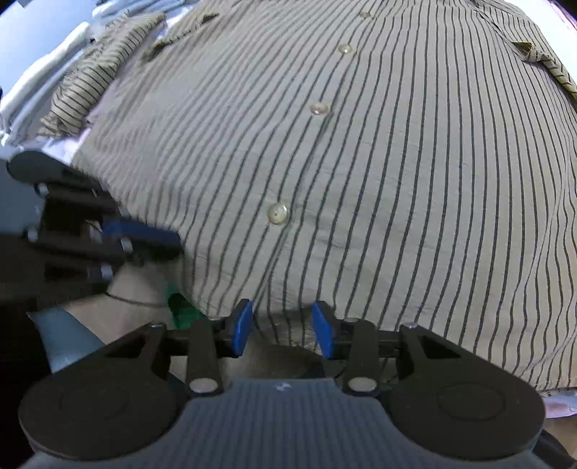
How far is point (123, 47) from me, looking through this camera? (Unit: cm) 34.2 centimetres
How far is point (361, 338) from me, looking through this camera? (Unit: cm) 8.1 centimetres
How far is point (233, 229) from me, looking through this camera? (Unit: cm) 18.1 centimetres
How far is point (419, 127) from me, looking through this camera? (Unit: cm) 17.1 centimetres
